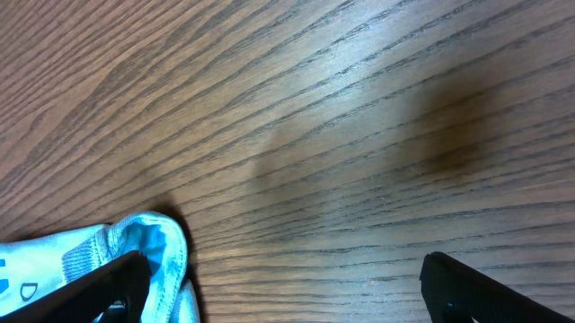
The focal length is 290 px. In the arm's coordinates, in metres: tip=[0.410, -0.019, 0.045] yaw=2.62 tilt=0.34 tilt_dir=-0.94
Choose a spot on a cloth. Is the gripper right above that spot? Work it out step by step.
Cloth: pixel (45, 261)
Spot straight below the gripper: (318, 202)
Error right in the picture ~ -0.204 m
Error up in the picture ~ -0.075 m
Picture right, in the arm's axes = (cos(yaw), sin(yaw)) = (cos(2.62), sin(2.62)) = (-0.867, 0.498)
Picture up, in the arm's axes = (-sin(yaw), cos(yaw)) = (-0.498, -0.867)
Move = error right * picture right + error up * picture up = -0.204 * (-0.867, 0.498) + (-0.075) * (-0.498, -0.867) = (0.214, -0.037) m
Goal = tip + move = (0.410, -0.019) + (0.214, -0.037) = (0.624, -0.056) m
Distance to move = sqrt(0.214**2 + (-0.037)**2) = 0.217 m
Lined up (within 0.02 m)? 0.217 >= 0.02, so no
